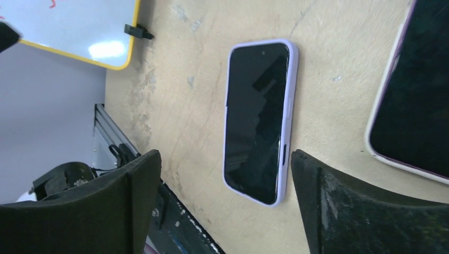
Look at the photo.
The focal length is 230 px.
[request] How far forward of the tool tip is the phone case near (294,52), along the tool axis? Roughly is fine.
[reply] Close to 0.08 metres.
[request] If the gripper were to line up with the phone case near (294,52), would it shift left or right?
[reply] Looks like right.
